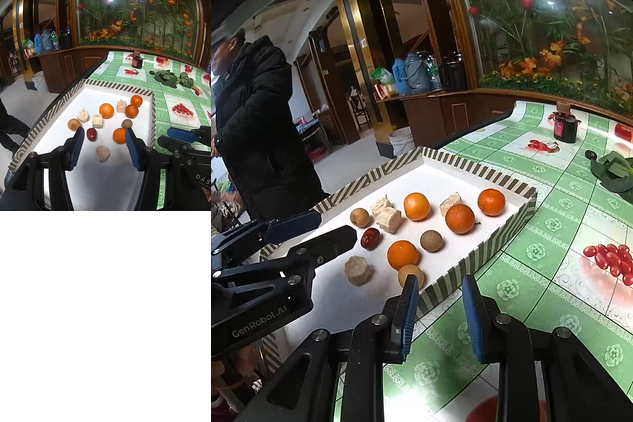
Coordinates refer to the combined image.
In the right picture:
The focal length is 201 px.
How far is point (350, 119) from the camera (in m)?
3.05
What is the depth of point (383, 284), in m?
0.19
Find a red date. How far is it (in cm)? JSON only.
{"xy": [371, 238], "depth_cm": 22.3}
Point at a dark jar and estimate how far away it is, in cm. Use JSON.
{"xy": [565, 125], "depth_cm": 32.4}
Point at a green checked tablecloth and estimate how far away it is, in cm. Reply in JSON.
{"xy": [581, 260], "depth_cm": 16.7}
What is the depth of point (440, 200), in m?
0.27
